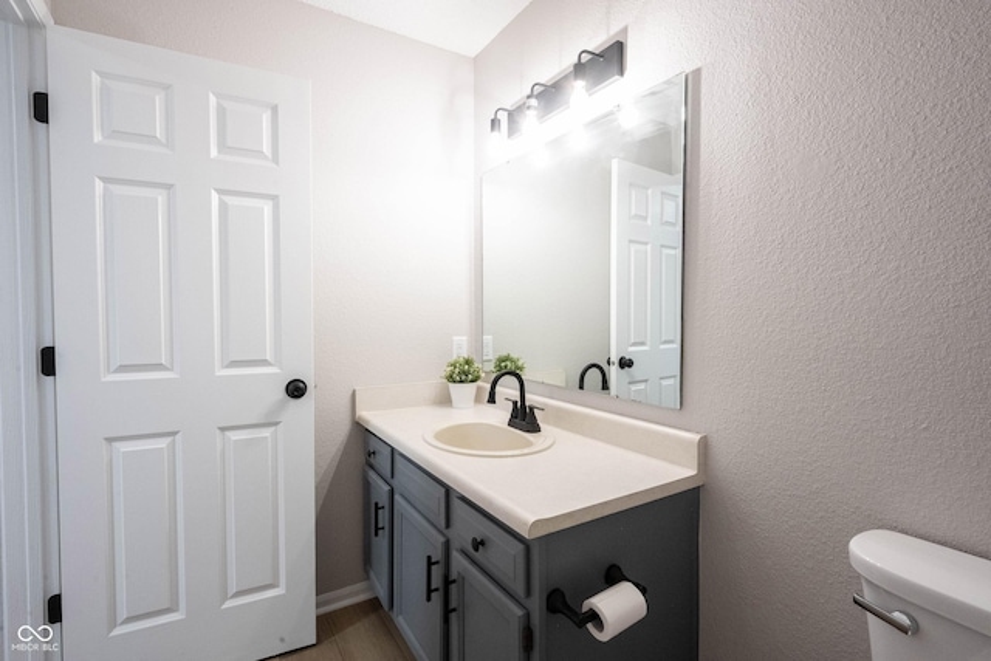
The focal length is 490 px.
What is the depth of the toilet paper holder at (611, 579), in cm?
102.4
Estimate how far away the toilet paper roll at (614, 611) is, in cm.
98.0
